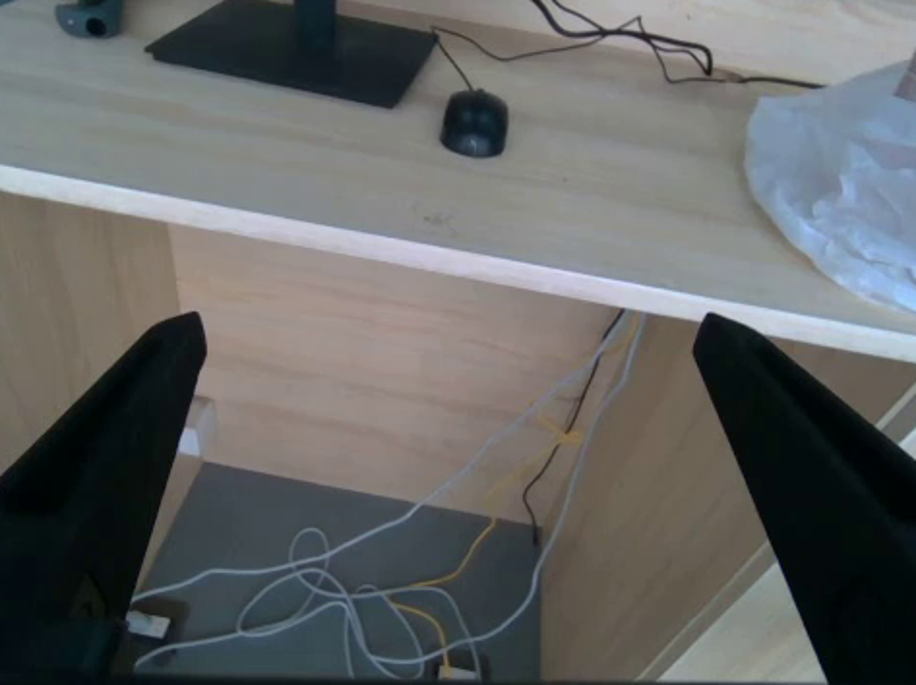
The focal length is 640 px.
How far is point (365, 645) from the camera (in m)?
1.113
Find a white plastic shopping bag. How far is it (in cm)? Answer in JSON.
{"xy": [887, 180], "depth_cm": 39.0}
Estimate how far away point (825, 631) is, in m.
0.094
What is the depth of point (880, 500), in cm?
9.2
